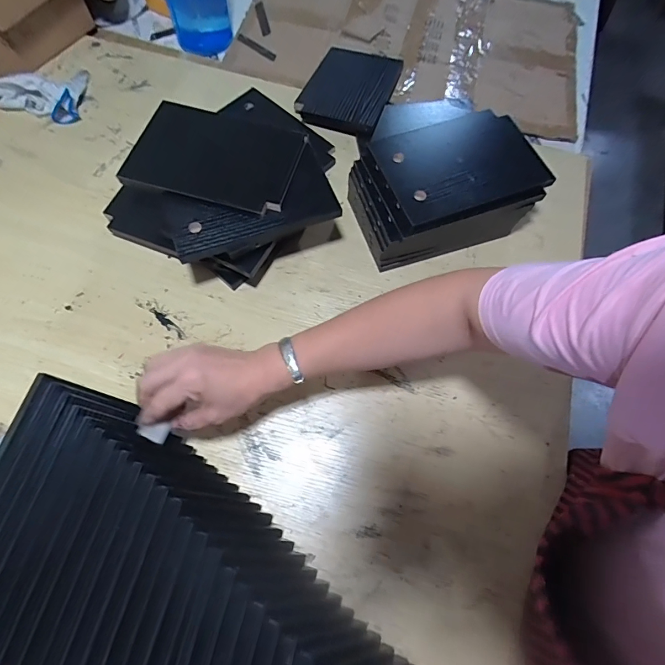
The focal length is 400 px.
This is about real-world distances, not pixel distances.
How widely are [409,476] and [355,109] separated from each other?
542 millimetres

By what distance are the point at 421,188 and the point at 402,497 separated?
14.50 inches

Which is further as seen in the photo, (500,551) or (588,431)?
(588,431)

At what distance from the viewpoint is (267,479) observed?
455mm

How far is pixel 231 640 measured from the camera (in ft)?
1.004

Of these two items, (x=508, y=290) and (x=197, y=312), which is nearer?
(x=508, y=290)

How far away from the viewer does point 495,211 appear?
50.0 centimetres

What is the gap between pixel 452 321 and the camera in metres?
0.356

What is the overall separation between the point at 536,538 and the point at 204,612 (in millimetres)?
344

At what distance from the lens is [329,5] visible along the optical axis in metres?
0.750

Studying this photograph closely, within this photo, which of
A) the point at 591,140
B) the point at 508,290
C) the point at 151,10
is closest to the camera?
the point at 508,290

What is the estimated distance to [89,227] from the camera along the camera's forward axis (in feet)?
1.847

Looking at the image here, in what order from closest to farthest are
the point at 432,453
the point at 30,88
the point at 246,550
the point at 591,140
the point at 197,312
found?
the point at 246,550, the point at 432,453, the point at 197,312, the point at 30,88, the point at 591,140

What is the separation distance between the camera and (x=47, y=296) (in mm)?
520

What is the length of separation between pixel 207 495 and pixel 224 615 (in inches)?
3.82

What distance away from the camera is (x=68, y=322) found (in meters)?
0.510

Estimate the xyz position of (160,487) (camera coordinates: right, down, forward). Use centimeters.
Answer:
(-14.8, 13.4, 34.1)

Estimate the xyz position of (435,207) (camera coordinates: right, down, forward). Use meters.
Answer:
(0.125, -0.151, 0.481)

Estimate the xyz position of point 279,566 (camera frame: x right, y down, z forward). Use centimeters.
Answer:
(-4.9, 21.7, 36.8)

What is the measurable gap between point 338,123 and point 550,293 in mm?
485

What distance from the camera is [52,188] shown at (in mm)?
576

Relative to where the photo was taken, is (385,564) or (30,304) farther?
(30,304)

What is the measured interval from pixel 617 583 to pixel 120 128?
0.790 metres
